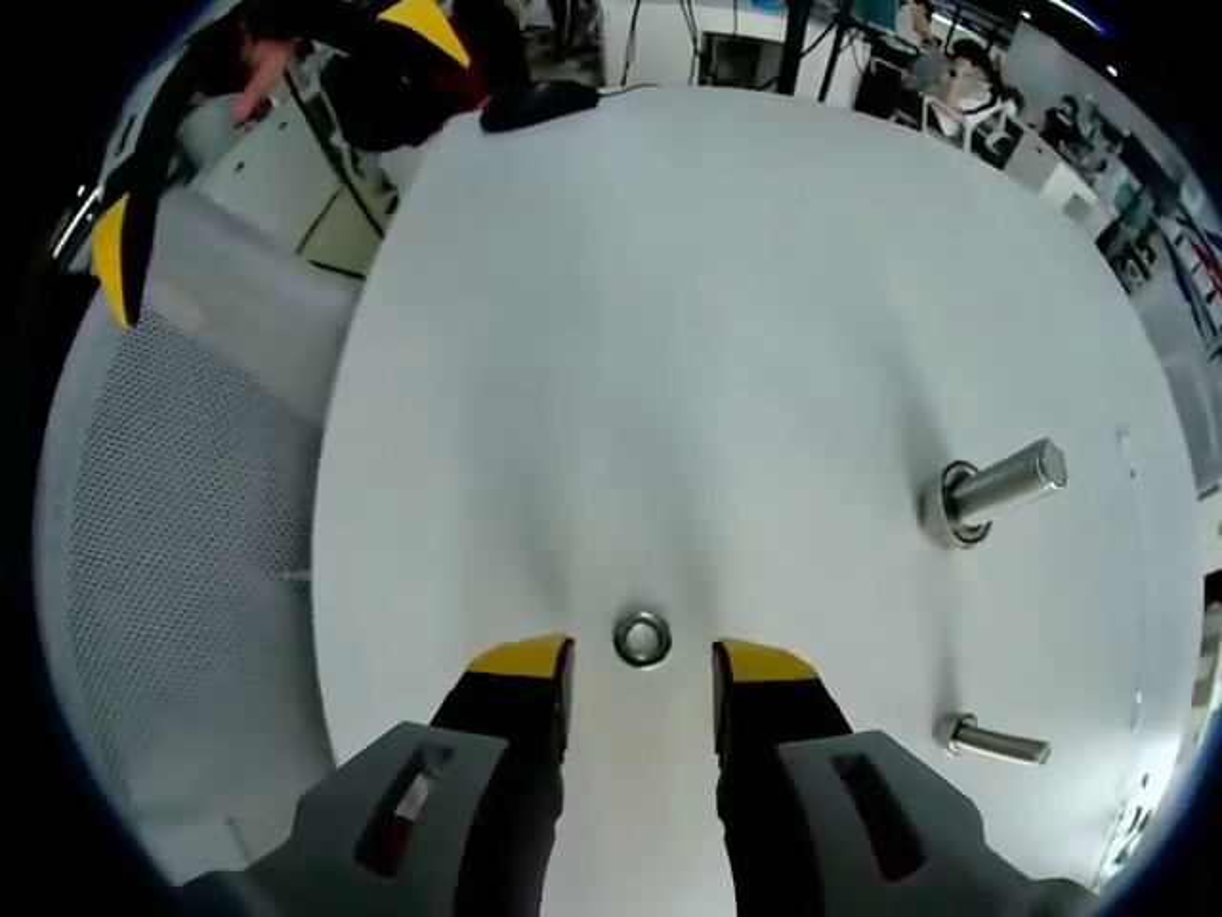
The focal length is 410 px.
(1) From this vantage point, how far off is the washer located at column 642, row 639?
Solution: ~124 mm.
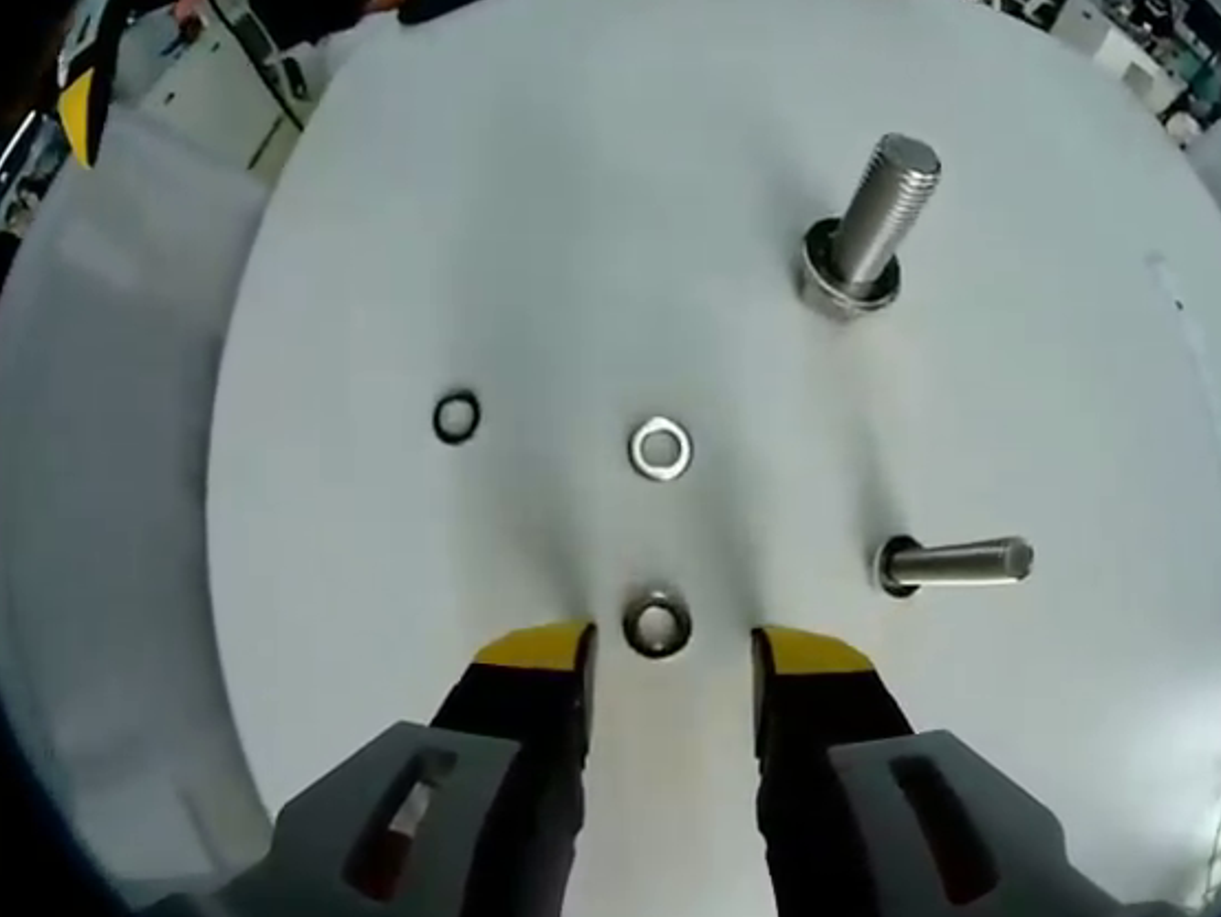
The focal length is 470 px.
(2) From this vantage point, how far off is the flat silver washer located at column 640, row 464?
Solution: ~139 mm.
